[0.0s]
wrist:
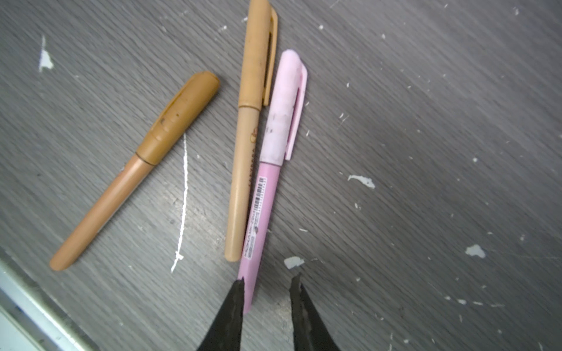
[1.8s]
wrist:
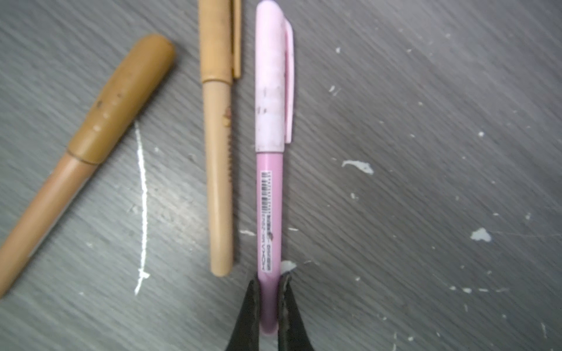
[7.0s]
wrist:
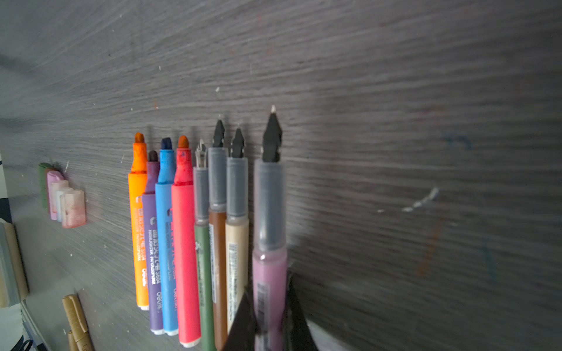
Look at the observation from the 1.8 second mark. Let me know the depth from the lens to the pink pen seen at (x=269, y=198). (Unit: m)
0.086
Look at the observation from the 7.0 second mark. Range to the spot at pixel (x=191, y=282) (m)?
0.118
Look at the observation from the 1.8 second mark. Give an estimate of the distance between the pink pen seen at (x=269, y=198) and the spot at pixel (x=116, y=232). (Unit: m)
0.076
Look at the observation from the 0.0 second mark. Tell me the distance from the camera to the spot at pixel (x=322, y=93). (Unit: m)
0.117
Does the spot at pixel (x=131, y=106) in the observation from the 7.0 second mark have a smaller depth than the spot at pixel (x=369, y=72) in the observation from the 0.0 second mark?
no
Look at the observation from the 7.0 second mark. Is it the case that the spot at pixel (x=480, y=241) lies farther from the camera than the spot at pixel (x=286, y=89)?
no
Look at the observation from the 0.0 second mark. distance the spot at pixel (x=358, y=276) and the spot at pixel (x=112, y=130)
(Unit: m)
0.170
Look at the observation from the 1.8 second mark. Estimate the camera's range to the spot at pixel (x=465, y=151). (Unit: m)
0.101
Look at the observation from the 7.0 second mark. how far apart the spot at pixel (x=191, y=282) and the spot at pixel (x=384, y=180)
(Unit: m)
0.115
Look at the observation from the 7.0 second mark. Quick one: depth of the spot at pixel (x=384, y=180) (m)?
0.071
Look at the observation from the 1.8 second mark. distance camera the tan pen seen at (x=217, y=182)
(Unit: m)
0.086
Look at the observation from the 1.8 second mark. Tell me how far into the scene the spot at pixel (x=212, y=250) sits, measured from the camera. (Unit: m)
0.089
